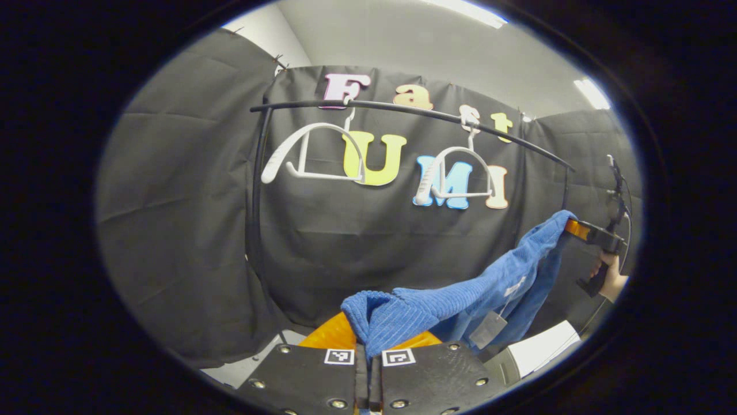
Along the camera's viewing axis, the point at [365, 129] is 86.3 cm out.
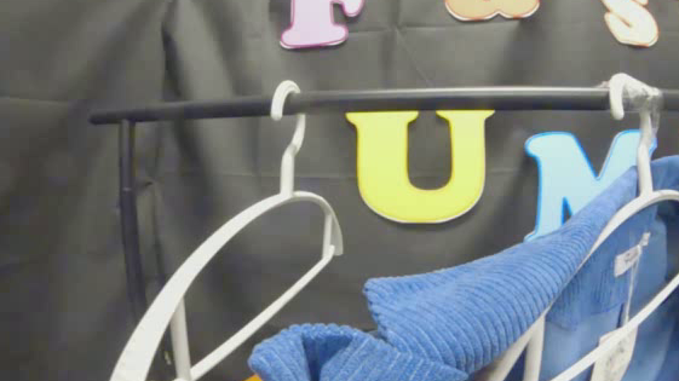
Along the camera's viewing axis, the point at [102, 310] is 74.1 cm out.
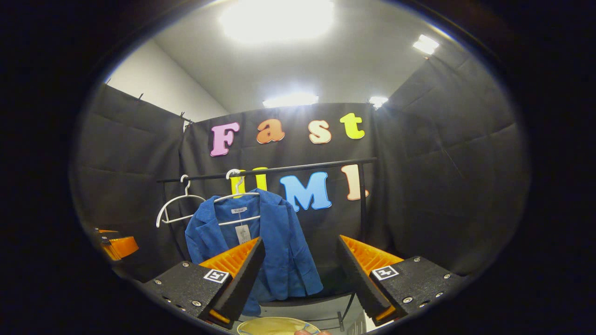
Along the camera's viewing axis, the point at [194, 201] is 101.3 cm out.
